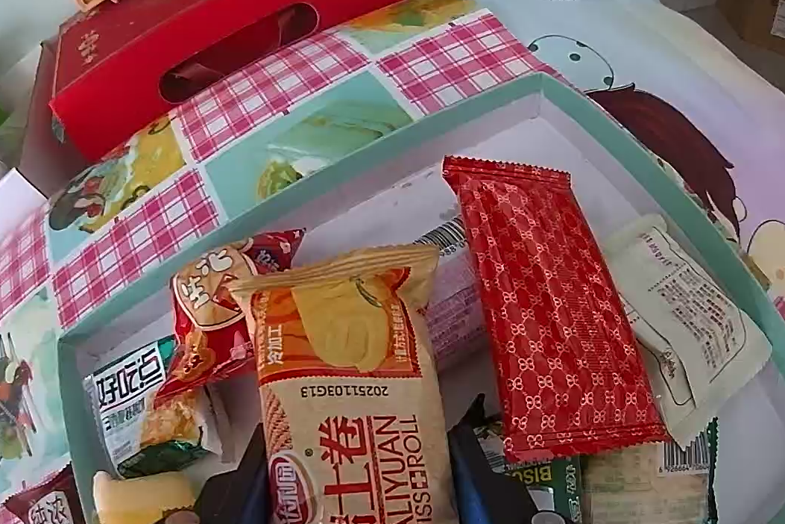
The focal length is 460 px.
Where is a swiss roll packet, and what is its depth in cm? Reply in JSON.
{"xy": [361, 424], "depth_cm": 10.5}
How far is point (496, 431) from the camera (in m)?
0.137
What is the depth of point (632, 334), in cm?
13.5
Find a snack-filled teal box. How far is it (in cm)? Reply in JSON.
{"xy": [559, 88], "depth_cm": 19.8}
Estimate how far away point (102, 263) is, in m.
0.250
